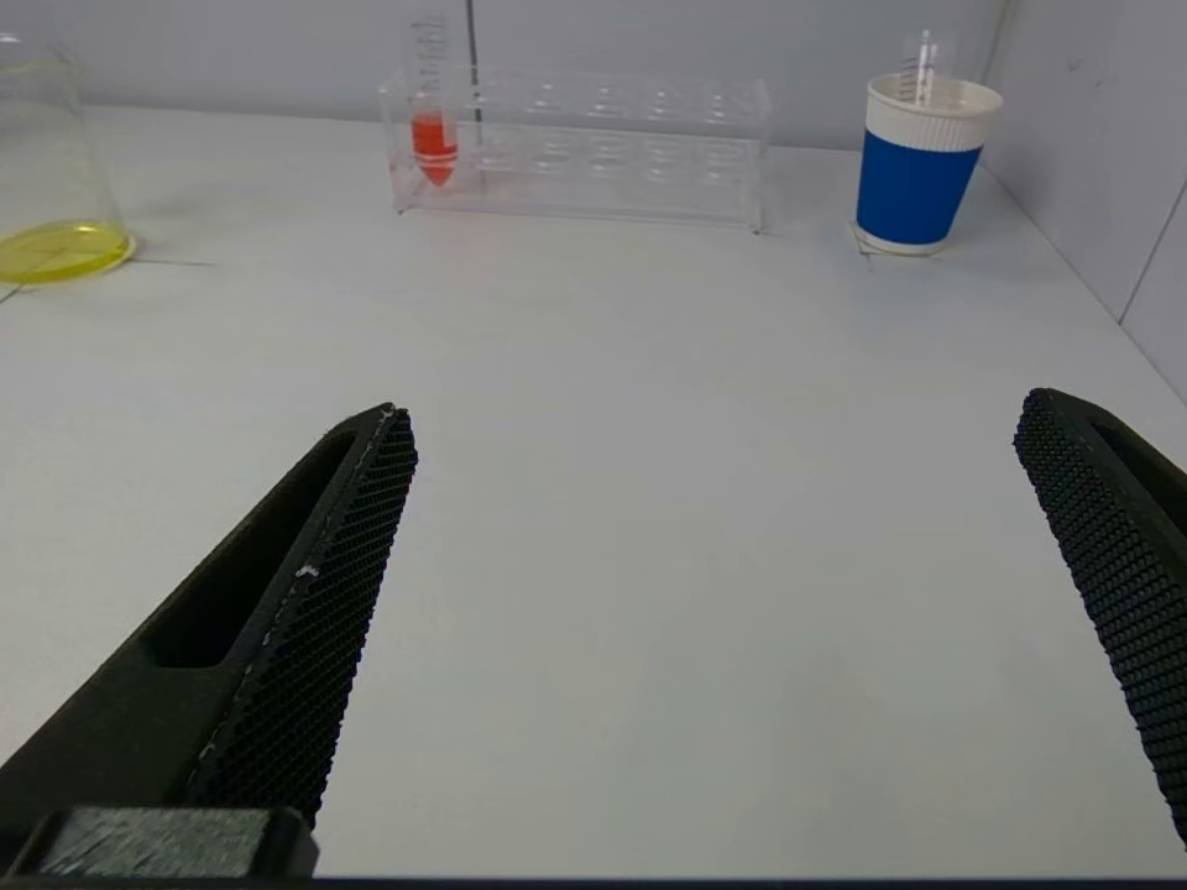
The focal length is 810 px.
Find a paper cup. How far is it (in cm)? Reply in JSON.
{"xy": [925, 140], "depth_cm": 45.0}
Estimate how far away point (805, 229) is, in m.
0.53
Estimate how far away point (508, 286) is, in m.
0.44
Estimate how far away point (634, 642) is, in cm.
26.2
